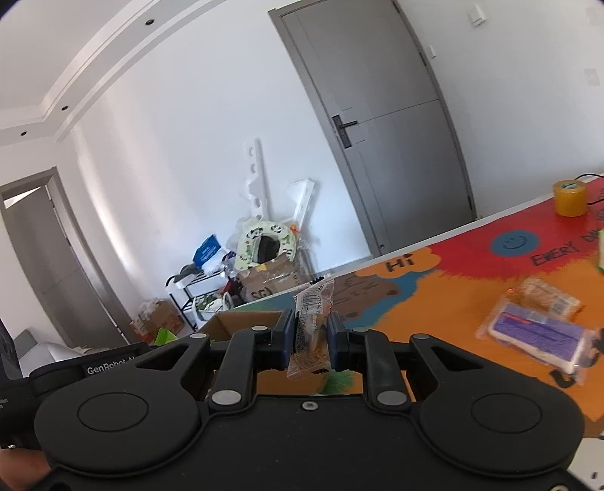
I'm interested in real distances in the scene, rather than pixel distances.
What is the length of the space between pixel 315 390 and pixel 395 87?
73.71 inches

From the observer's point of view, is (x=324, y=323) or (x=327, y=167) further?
(x=327, y=167)

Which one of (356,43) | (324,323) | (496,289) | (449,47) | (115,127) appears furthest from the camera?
(115,127)

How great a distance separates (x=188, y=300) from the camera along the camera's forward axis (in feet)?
7.312

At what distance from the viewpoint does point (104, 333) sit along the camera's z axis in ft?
7.157

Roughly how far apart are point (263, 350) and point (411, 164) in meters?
1.915

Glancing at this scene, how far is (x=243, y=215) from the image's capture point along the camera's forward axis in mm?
1998

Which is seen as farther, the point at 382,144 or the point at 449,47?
the point at 382,144

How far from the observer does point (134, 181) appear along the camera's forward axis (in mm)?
1979

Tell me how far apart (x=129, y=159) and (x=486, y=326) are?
250.3 cm

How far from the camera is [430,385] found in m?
0.065

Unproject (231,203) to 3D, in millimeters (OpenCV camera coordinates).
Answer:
(-562, -330, 1975)

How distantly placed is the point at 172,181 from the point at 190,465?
88.62 inches

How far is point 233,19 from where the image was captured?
1463mm

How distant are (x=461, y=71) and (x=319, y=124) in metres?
0.969

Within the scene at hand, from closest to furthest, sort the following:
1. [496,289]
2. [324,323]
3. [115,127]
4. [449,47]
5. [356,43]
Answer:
1. [324,323]
2. [496,289]
3. [449,47]
4. [356,43]
5. [115,127]

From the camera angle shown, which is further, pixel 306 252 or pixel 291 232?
pixel 306 252

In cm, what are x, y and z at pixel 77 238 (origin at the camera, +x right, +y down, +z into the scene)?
(-220.2, -10.4, 200.6)

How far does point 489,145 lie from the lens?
1250 mm

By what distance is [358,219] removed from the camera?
1.938 meters

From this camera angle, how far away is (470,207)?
1.826m

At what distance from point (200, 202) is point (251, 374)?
2.124 m

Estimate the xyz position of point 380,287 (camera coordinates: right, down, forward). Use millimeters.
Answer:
(119, 64, 463)
